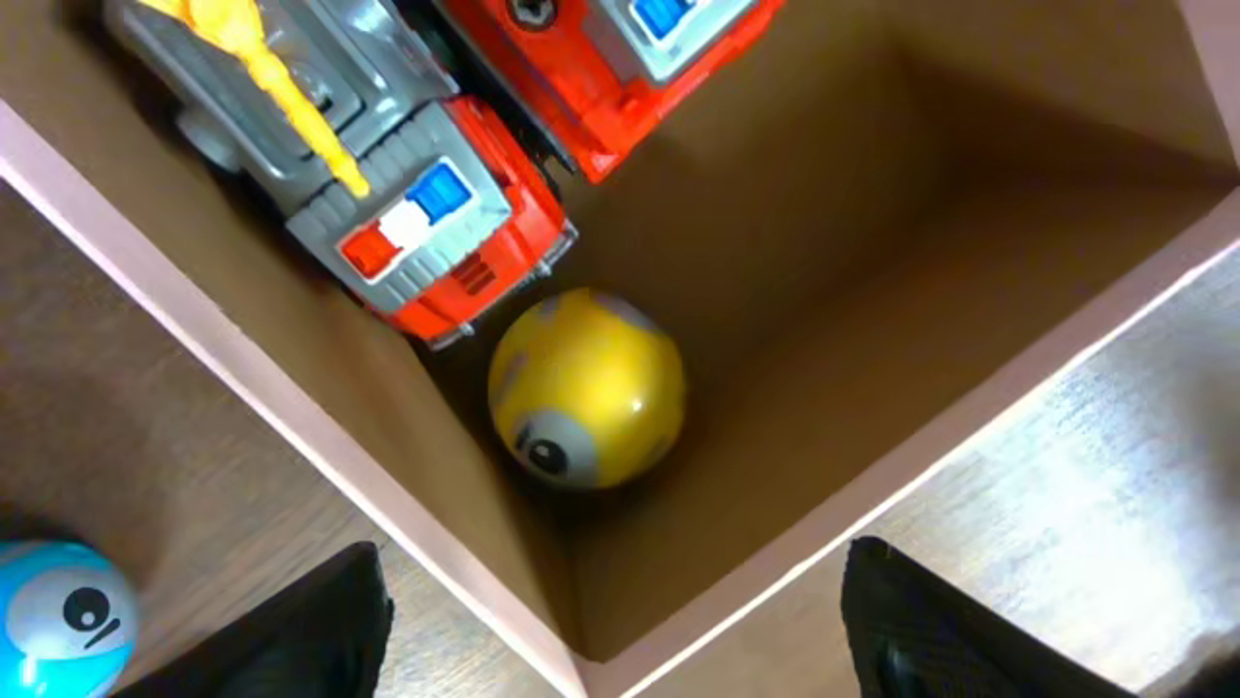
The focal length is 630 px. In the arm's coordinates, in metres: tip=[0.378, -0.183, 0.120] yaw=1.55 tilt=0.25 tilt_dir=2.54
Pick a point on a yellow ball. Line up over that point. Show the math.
Yellow ball: at (588, 369)
Spot straight below the gripper: (580, 407)
Gap right in the picture ≈ 0.003 m
Gap up in the picture ≈ 0.010 m
Picture right, in the arm's axes = (cos(yaw), sin(yaw)) = (cos(1.55), sin(1.55)) = (0.021, 1.000)
Picture up, in the arm's axes = (-sin(yaw), cos(yaw)) = (-1.000, 0.021)
Move = gap right × picture right + gap up × picture up = 0.003 × (0.021, 1.000) + 0.010 × (-1.000, 0.021) = (-0.010, 0.003) m
Goal = tip + move = (0.378, -0.183) + (-0.010, 0.003) = (0.368, -0.180) m
Distance to move = √((-0.010)² + 0.003²) = 0.010 m
Lined up already (within 0.02 m)? 0.010 < 0.02, so yes
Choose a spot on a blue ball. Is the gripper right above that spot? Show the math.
Blue ball: at (66, 594)
Spot straight below the gripper: (580, 407)
Gap right in the picture ≈ -0.150 m
Gap up in the picture ≈ -0.060 m
Picture right, in the arm's axes = (cos(yaw), sin(yaw)) = (cos(1.55), sin(1.55)) = (0.021, 1.000)
Picture up, in the arm's axes = (-sin(yaw), cos(yaw)) = (-1.000, 0.021)
Move = gap right × picture right + gap up × picture up = -0.150 × (0.021, 1.000) + (-0.060) × (-1.000, 0.021) = (0.057, -0.151) m
Goal = tip + move = (0.378, -0.183) + (0.057, -0.151) = (0.435, -0.334) m
Distance to move = √(0.057² + (-0.151)²) = 0.161 m
Lined up (within 0.02 m)? 0.161 ≥ 0.02, so no
